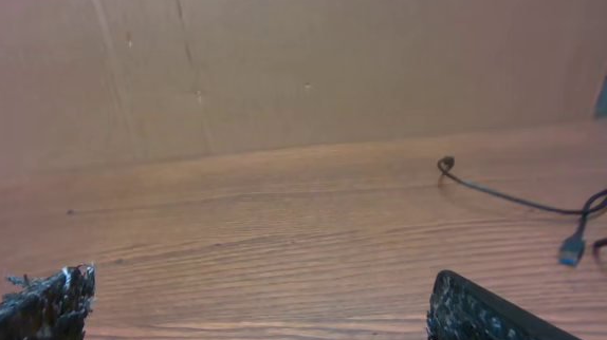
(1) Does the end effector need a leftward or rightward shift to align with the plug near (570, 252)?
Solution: right
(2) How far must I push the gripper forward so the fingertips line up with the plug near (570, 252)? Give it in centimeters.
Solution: 18.6
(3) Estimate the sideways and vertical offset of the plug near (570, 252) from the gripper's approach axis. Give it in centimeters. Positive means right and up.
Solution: [28.6, -14.1]
